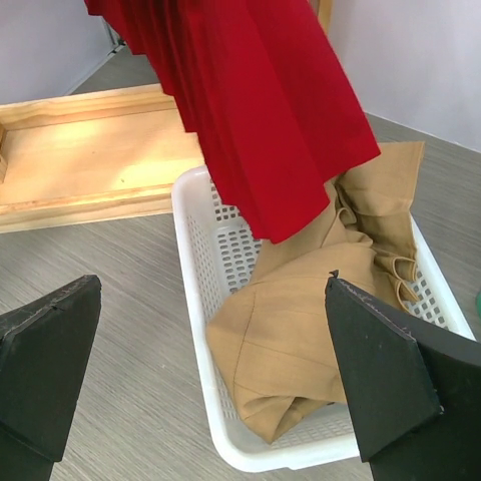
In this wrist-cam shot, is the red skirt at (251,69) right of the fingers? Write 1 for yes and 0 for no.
1
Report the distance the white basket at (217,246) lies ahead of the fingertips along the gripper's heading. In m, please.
0.272 meters
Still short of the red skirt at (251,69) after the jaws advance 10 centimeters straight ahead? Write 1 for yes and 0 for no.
1
